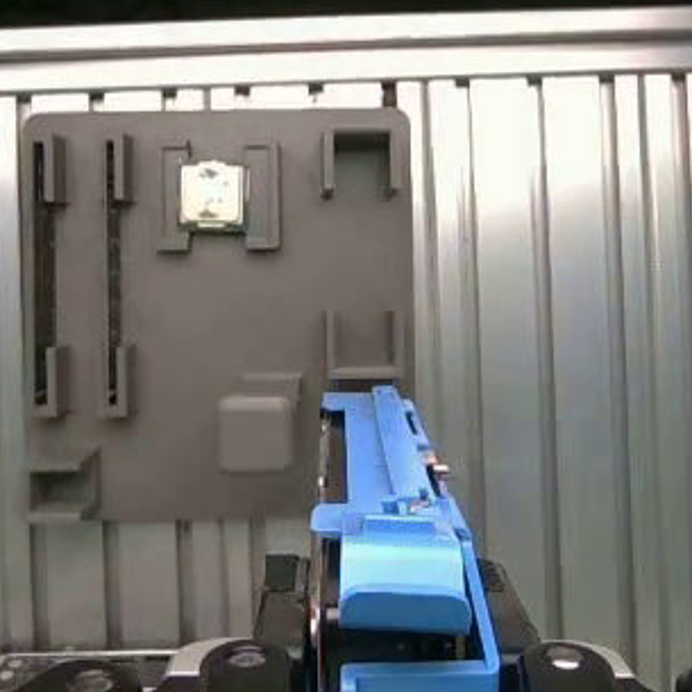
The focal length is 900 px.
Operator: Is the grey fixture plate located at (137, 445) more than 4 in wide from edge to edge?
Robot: yes
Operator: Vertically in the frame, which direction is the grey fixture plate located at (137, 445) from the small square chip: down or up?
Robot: down
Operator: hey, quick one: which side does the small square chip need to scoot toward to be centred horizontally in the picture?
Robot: right
